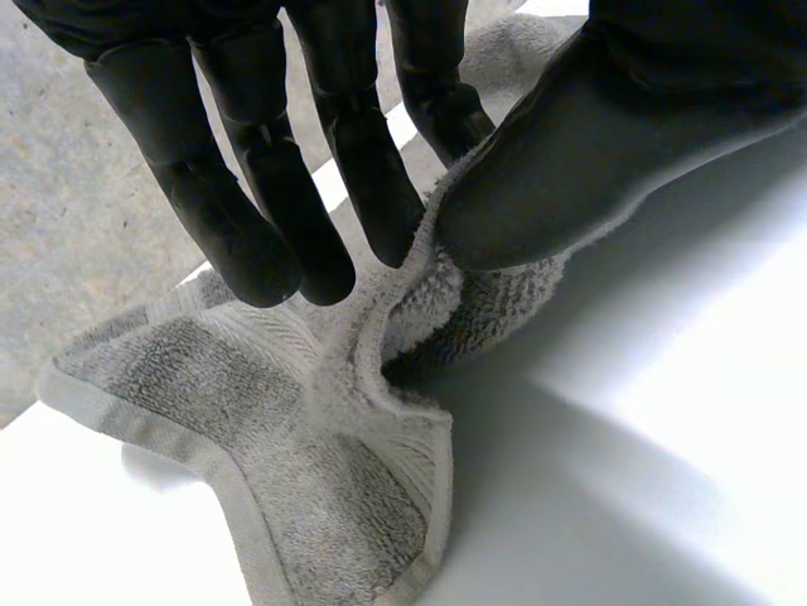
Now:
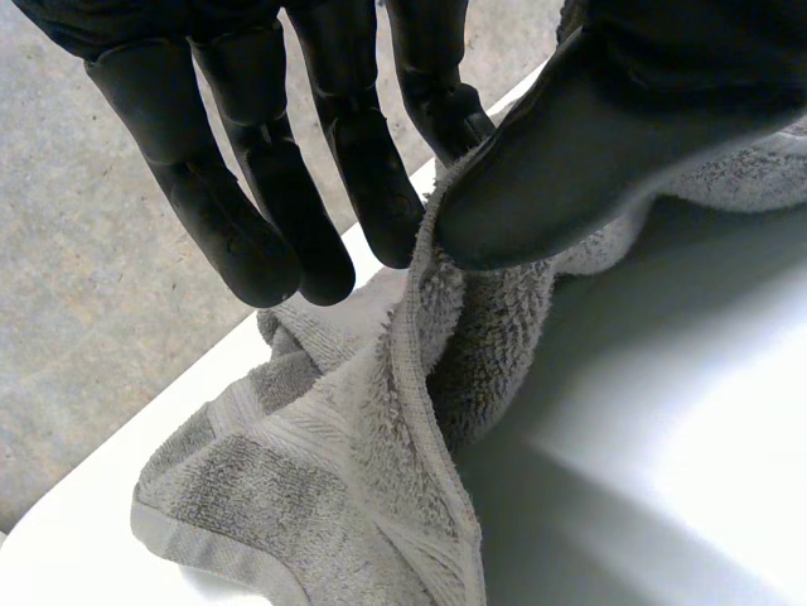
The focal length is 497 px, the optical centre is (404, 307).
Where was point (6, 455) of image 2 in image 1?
out of view
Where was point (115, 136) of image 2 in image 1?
[51, 50]
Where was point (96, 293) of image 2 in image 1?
[36, 228]
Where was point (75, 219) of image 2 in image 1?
[7, 143]
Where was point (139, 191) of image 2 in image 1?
[82, 115]
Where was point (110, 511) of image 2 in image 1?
[50, 458]
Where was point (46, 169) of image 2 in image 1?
out of view
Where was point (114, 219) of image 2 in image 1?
[54, 145]
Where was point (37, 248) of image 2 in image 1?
out of view
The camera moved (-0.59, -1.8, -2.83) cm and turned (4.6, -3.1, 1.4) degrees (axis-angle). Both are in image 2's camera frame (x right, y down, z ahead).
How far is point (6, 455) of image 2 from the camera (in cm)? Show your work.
Same point in image 1: out of view, so can't triangulate
Depth by eye ≈ 62.3 cm
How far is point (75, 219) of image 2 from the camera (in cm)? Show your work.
Same point in image 1: (7, 143)
Lens distortion: small
With the camera's turn undone = (7, 143) rotated by (-4.6, 3.1, -1.4) degrees = (54, 200)
Parallax in x = 54 - 75 = -21 px
Pixels from centre = 54 - 404 = -350 px
Depth = (focal length · move right - pixels from centre · move ahead) / parallax = (497 · (-0.59) - (-350) · (-2.83)) / (-21) = (-293.23 - 990.5) / (-21) = -1283.73 / (-21) = 61.1 cm
